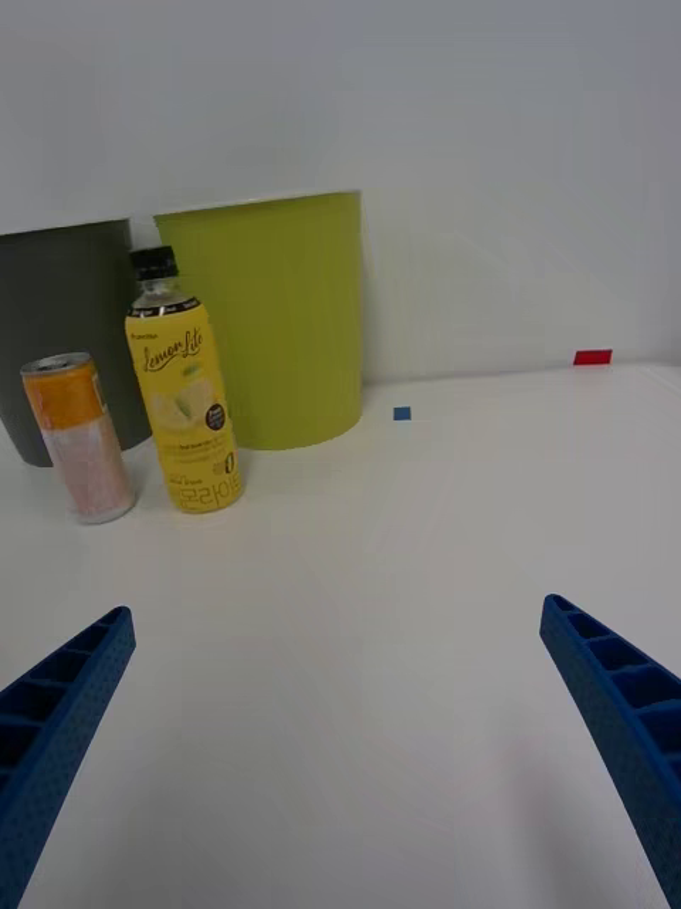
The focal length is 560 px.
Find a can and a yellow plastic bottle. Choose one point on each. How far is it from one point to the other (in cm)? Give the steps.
Can: at (71, 415), depth: about 42.0 cm
Yellow plastic bottle: at (173, 351), depth: about 40.2 cm
Offset in the image plane: about 9.4 cm
Depth offset = 42.0 - 40.2 = 1.8 cm
Distance = sqrt(offset in the image plane^2 + depth offset^2) = sqrt(9.4^2 + 1.8^2) = 9.6 cm
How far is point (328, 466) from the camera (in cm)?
51.5
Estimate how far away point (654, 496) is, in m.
0.413
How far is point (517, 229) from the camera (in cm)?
62.3
